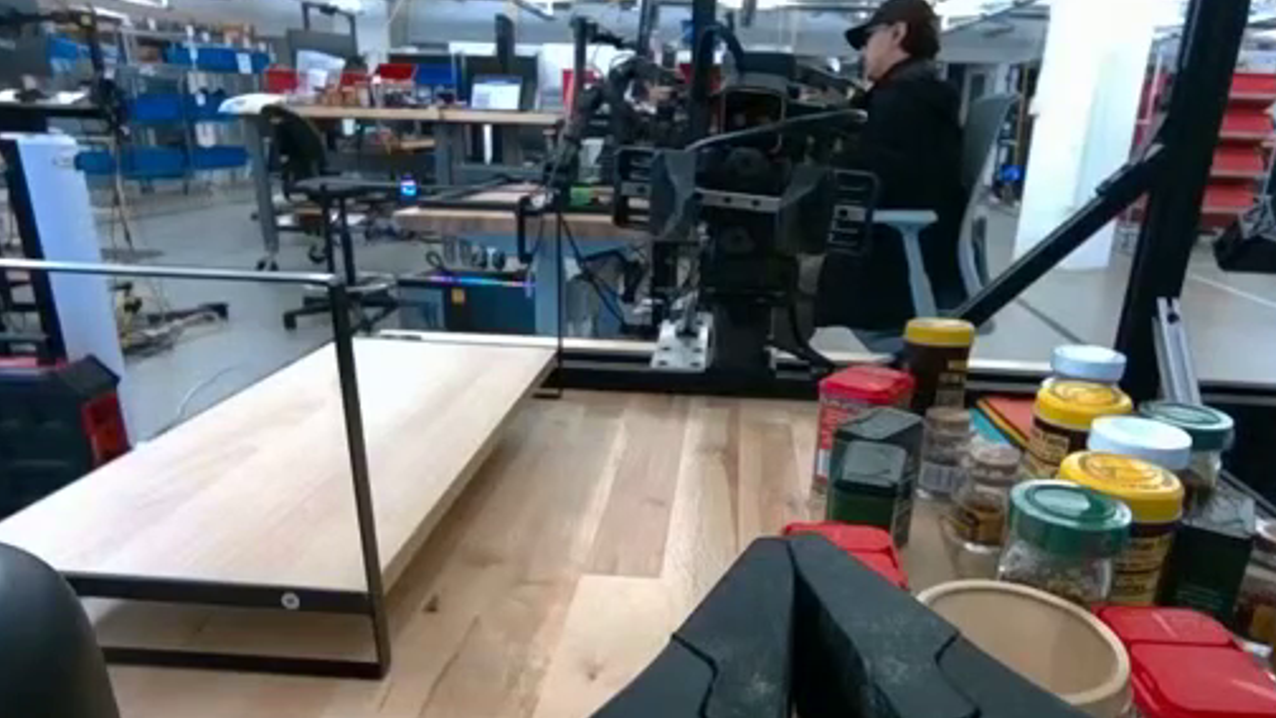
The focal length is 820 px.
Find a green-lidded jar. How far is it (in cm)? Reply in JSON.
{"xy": [1069, 521], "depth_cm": 32.3}
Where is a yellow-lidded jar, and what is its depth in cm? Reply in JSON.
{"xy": [1114, 473], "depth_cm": 36.5}
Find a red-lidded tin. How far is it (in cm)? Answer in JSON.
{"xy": [861, 389], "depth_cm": 55.3}
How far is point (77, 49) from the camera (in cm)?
355.8
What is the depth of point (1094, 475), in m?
0.362
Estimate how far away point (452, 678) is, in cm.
36.2
